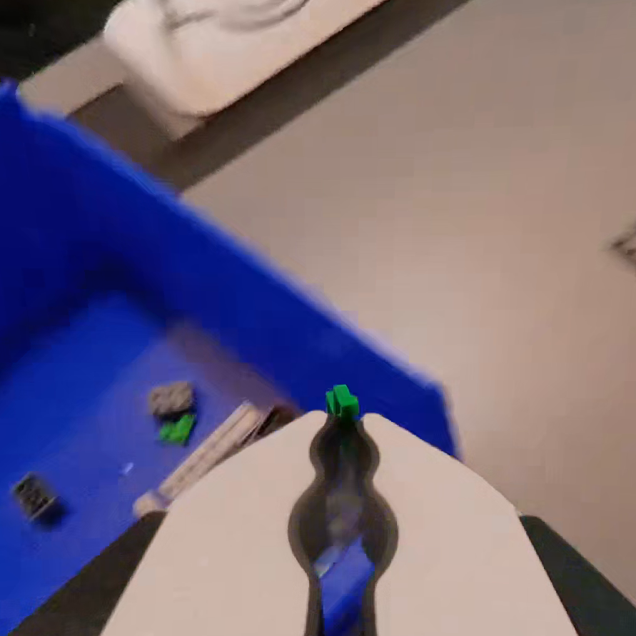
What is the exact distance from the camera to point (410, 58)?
448 millimetres

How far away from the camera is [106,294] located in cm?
38.4

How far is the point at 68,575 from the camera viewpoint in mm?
281

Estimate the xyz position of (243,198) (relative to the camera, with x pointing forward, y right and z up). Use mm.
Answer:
(407, -47, 71)

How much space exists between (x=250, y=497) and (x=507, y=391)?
0.732 feet

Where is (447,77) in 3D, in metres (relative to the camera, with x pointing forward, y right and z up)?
(0.429, 0.088, 0.151)

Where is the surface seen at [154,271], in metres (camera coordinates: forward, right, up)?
(0.352, -0.093, 0.022)

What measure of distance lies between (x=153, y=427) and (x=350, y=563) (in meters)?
0.16

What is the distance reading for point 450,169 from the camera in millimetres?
383

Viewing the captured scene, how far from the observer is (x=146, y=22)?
53.1 cm

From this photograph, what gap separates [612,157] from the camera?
1.184 feet

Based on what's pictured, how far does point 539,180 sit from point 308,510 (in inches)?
12.60

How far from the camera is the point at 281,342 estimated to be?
0.881ft

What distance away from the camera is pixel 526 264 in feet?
1.09

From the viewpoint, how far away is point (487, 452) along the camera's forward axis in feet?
0.89
